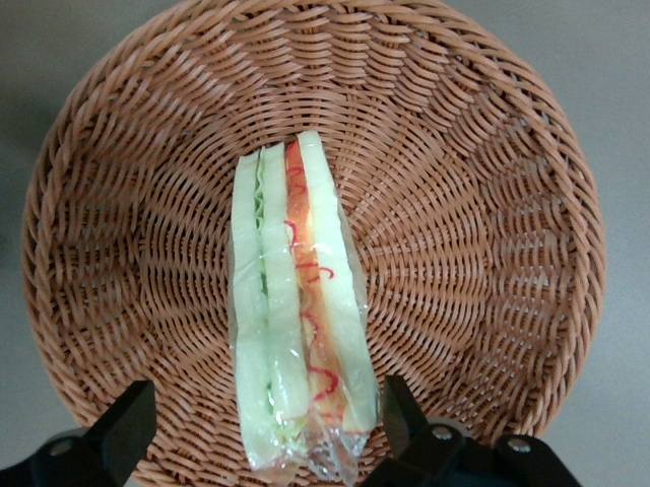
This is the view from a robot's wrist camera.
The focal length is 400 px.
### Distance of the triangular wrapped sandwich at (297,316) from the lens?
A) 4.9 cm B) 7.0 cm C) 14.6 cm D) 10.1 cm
C

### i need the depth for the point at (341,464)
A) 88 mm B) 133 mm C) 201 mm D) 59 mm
B

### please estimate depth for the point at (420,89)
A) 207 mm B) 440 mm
A

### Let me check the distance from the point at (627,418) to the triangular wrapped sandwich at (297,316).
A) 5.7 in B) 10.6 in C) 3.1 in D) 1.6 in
B

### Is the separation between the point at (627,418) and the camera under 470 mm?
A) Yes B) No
A

